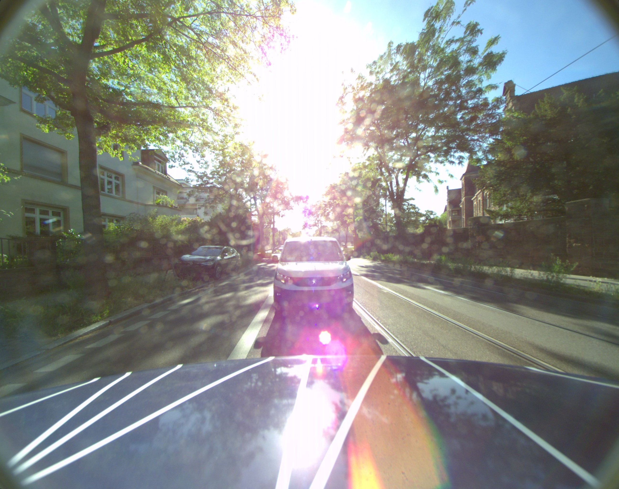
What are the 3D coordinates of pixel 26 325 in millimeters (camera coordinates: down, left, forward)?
(1367, 4965, 3791)

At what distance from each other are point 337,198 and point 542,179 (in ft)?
67.0

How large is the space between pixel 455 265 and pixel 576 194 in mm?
10176

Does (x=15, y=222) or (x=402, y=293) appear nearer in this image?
(x=402, y=293)

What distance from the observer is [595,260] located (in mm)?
7673

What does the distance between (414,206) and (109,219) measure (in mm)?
45901

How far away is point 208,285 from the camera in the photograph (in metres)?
9.60

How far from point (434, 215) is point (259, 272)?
252ft

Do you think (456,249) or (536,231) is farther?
(456,249)

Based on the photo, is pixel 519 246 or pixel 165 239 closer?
pixel 519 246

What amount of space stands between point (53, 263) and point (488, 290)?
14.7m

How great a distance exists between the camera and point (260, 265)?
19029mm

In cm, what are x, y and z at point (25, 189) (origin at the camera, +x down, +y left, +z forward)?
(-277, 1384, 1056)

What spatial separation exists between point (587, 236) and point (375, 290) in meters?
7.83

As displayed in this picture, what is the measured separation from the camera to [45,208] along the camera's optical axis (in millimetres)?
11397

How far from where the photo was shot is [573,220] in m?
8.19

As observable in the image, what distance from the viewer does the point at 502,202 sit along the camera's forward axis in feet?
53.8

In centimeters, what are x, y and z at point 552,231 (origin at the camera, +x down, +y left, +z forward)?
(-63, -998, 897)

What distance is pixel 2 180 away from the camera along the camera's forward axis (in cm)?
918

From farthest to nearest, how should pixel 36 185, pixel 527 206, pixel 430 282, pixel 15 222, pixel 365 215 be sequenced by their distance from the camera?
1. pixel 365 215
2. pixel 527 206
3. pixel 36 185
4. pixel 15 222
5. pixel 430 282

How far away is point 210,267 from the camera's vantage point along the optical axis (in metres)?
9.83

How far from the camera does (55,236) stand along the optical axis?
11.5 meters

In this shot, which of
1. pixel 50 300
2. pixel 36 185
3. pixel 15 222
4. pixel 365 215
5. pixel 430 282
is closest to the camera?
pixel 50 300
